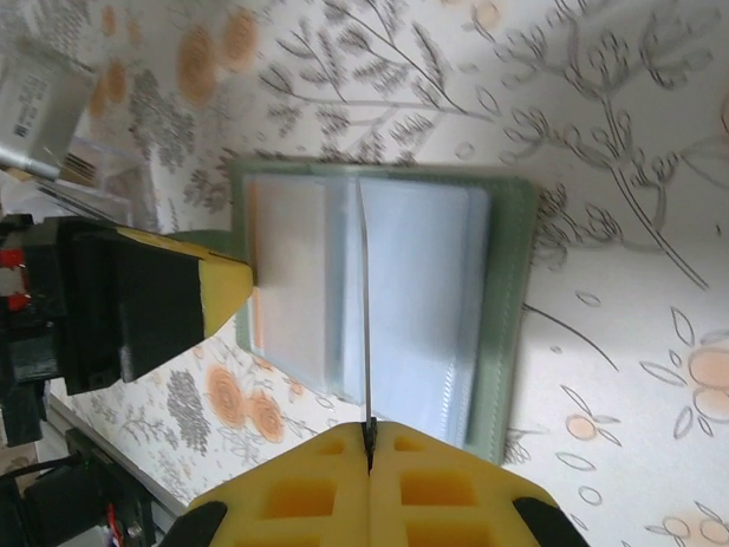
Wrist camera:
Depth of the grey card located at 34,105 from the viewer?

about 15.2 centimeters

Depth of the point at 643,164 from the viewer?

about 12.2 centimeters

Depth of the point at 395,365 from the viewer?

about 18.3 centimeters

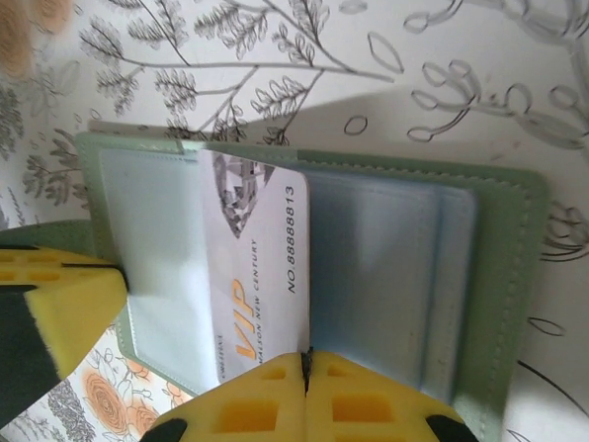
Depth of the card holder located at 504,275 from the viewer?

about 8.3 centimeters

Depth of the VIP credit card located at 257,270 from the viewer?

about 10.2 centimeters

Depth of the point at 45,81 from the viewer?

about 16.6 centimeters

